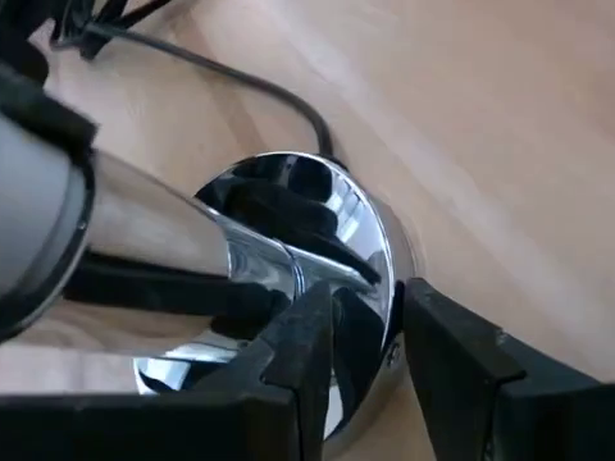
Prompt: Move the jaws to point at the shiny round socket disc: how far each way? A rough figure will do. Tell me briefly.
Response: The move is 2 cm left and 2 cm up.

